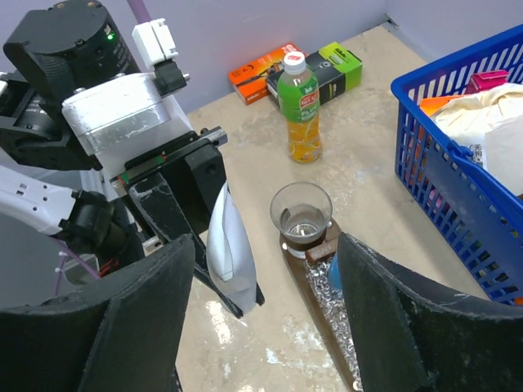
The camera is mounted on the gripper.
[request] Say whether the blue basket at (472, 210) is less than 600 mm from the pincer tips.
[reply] yep
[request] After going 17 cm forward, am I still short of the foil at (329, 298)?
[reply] nope
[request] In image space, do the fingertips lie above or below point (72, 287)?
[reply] above
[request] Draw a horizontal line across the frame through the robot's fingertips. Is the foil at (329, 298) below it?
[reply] yep
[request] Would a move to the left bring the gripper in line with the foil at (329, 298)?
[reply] nope
